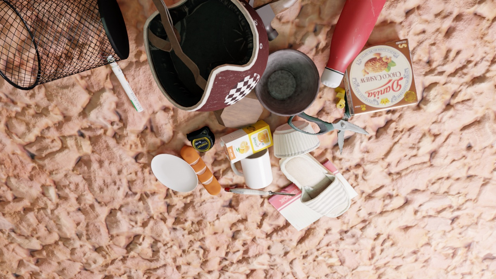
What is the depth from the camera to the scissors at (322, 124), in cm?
82.2
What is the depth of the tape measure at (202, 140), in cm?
89.7
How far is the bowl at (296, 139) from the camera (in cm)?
86.2
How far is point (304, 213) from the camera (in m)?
1.00
